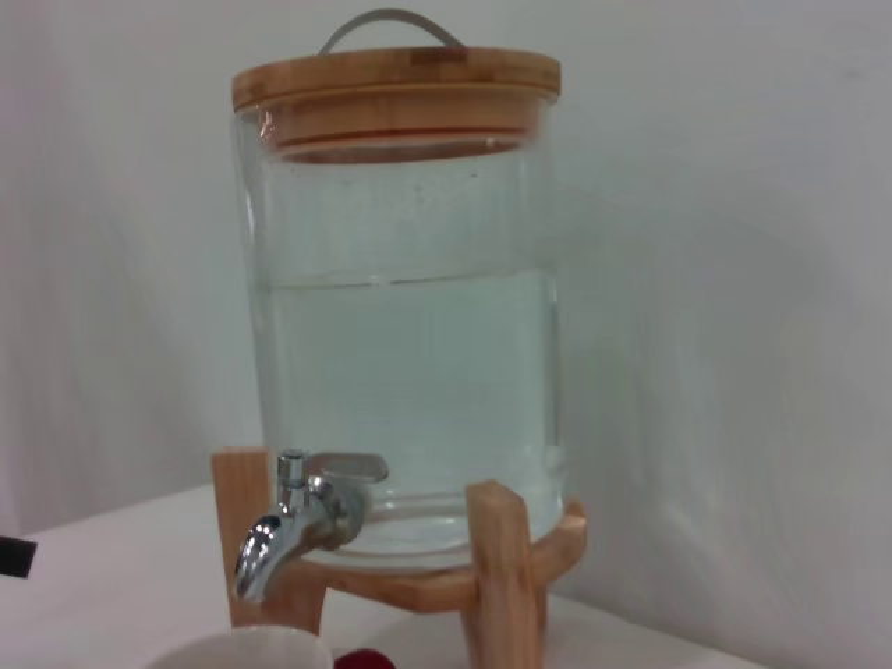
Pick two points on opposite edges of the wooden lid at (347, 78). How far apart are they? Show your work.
Actual size: about 14.1 cm
Endpoints: (233, 82), (559, 71)
Size in pixels = sqrt((559 - 233)^2 + (82 - 71)^2) = 326 px
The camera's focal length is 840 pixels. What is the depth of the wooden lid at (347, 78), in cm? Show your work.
Depth = focal length * actual size / size in pixels = 840 * 14.1 / 326 = 36.3 cm
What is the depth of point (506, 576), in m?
0.352
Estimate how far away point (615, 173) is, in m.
0.507
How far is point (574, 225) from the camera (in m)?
0.533
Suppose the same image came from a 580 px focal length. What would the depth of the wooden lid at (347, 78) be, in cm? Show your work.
Depth = focal length * actual size / size in pixels = 580 * 14.1 / 326 = 25.1 cm
